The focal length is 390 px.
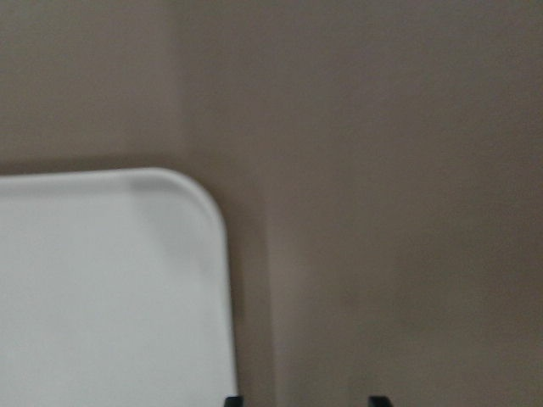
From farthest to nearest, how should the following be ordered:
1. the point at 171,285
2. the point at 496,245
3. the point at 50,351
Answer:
the point at 50,351, the point at 171,285, the point at 496,245

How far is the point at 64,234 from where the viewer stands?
21.2 cm

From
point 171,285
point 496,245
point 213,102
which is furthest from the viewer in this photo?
point 171,285

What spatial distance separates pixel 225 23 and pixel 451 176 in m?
0.117

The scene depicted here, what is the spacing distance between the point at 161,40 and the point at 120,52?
2.3 cm

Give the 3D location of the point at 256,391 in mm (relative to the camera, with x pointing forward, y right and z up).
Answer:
(199, -8, -96)

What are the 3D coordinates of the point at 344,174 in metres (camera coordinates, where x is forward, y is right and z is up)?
(0.171, 0.031, 0.012)

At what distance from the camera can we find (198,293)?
19.7 centimetres

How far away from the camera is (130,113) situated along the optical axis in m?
0.193

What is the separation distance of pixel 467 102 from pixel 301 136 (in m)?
0.067

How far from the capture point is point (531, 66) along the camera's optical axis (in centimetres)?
14.6

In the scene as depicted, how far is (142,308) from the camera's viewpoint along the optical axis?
20.8 centimetres

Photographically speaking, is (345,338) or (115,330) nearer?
(345,338)

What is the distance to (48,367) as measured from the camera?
0.229m

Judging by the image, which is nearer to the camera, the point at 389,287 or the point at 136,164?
the point at 389,287

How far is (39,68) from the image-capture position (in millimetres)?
203

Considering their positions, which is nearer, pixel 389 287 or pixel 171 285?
pixel 389 287

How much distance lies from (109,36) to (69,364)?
0.181 metres

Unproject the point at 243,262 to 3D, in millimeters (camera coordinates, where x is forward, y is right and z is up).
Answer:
(189, -14, -29)

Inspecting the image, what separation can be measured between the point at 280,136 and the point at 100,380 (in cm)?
17.2

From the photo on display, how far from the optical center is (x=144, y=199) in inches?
7.68

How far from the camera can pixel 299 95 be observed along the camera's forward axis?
0.558 ft

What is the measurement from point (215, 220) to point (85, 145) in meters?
0.085
